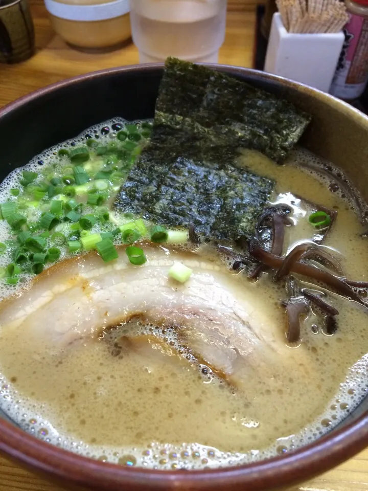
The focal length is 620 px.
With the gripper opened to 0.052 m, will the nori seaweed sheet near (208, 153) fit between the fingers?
No.
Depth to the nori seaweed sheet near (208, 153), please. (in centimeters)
About 35.2 cm.
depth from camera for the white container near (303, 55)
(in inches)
About 15.0 in.
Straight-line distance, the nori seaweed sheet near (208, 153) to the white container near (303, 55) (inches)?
About 3.6 in.
